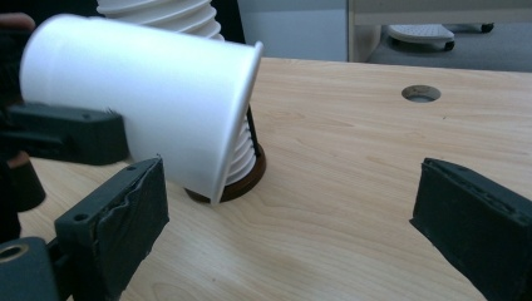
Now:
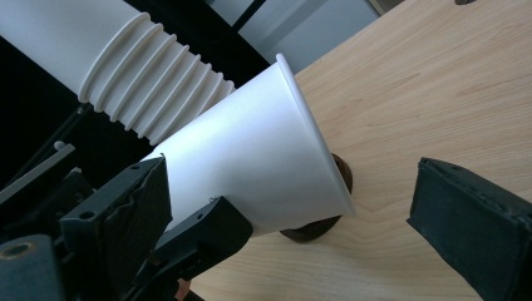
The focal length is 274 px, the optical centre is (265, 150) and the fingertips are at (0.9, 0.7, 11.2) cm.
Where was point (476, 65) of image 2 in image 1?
[387, 145]
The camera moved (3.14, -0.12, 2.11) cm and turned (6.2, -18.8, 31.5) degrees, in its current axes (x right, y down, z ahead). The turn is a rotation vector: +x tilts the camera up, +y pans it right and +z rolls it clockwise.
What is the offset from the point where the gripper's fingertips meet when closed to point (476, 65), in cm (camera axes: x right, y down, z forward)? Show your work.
Match in image 1: (387, 145)
Lens distortion: small
With the camera's turn undone = (387, 145) rotated by (-6.2, 18.8, -31.5) degrees = (492, 71)
Shift in x = 492 - 476 = 16 px
Pixels from centre = 492 - 265 = 227 px
Depth = (focal length · move right - pixels from centre · move ahead) / shift = (274 · 3.14 - 227 · 2.11) / 16 = (860.36 - 478.97) / 16 = 381.39 / 16 = 23.8 cm
Right of the camera ≈ 18.5 cm
Down from the camera ≈ -7.4 cm
From the fingertips = (right, down, depth) - fingertips = (18.5, -7.4, 23.8) - (0.9, 0.7, 11.2) = (17.6, -8.1, 12.6) cm
Is that point where the fingertips would close? no
